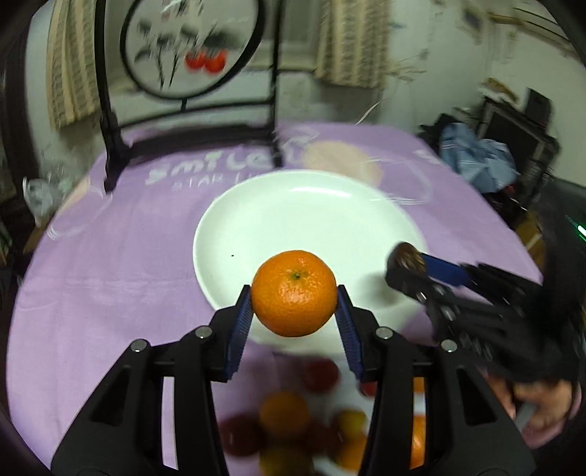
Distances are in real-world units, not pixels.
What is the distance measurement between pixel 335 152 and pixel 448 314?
390 mm

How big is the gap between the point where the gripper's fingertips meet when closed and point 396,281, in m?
0.080

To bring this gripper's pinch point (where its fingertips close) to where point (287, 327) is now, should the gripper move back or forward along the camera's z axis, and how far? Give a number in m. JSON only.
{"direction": "back", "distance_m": 0.033}

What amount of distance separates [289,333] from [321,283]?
0.028 metres

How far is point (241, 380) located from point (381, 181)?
14.43 inches

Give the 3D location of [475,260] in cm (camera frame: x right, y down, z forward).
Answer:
(27.6, 4.3, 25.5)

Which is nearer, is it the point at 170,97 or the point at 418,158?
the point at 170,97

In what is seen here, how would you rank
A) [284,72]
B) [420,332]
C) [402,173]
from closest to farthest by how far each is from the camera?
[420,332] → [402,173] → [284,72]

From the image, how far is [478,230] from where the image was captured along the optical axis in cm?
30.4

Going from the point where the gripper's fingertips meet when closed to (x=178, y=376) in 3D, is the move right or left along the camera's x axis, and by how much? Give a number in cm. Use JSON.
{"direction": "left", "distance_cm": 3.4}

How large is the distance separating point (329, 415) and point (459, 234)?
12.70 inches

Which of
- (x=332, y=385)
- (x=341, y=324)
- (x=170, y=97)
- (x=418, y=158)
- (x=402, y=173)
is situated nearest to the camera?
(x=341, y=324)

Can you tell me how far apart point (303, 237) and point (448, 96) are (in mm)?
1456

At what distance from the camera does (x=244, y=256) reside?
0.797 feet

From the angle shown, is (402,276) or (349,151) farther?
(349,151)

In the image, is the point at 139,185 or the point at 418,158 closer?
the point at 139,185

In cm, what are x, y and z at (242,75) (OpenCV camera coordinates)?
(-22.0, -68.8, 79.2)

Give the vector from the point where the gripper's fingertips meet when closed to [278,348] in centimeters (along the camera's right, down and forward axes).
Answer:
(-1.1, 4.9, 1.8)

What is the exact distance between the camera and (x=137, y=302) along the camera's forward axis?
0.616ft

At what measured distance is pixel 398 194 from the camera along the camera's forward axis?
35.1 centimetres

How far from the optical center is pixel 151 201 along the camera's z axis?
29.6cm

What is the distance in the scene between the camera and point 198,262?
197 mm

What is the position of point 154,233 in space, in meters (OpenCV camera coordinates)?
(-0.181, 0.000, 0.256)

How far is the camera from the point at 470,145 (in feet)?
2.687

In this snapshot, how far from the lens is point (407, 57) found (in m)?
0.804

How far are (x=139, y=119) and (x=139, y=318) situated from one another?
14.45 inches

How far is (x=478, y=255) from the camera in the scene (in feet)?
0.861
